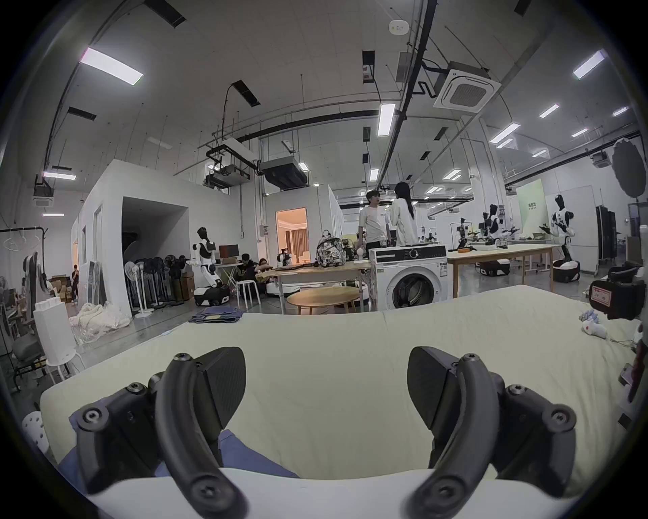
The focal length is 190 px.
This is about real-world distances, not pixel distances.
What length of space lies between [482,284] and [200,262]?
18.164 feet

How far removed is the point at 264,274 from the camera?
1.578 m

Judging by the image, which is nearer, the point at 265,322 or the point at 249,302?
the point at 265,322

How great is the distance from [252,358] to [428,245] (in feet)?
4.474

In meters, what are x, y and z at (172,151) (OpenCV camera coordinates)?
(-5.456, -3.907, 4.719)

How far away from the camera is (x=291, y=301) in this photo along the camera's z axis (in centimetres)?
174.4

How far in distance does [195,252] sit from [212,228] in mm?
2140

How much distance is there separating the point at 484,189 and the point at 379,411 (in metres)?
7.222

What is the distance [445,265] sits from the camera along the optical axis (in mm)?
1294

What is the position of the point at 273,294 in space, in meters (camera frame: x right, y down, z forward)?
(-1.052, 0.713, 3.867)

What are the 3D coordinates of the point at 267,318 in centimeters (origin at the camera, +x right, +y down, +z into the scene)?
(-29.3, 29.8, 92.7)

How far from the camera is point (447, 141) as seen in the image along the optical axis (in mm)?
6314

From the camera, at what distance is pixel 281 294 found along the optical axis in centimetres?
182.6

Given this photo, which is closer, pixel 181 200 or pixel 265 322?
pixel 265 322

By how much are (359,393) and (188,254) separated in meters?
5.123

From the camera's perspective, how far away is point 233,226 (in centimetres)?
584.6

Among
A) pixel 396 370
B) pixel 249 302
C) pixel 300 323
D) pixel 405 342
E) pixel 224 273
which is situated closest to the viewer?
pixel 396 370

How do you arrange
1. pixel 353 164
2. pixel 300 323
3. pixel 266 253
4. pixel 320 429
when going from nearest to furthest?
pixel 320 429 < pixel 300 323 < pixel 266 253 < pixel 353 164

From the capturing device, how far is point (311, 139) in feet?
21.264

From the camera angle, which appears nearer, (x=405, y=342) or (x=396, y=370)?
(x=396, y=370)

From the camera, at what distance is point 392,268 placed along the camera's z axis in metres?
1.361

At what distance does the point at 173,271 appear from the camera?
3437 mm

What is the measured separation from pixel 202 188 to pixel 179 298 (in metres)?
3.083
